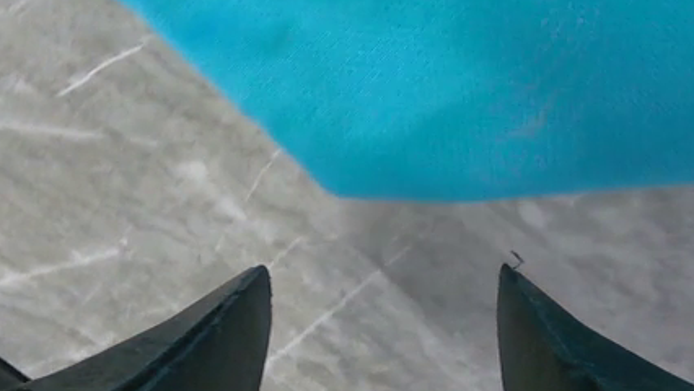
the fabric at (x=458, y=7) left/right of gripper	right
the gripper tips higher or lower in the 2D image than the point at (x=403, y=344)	higher
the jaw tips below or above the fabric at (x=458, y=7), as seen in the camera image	below
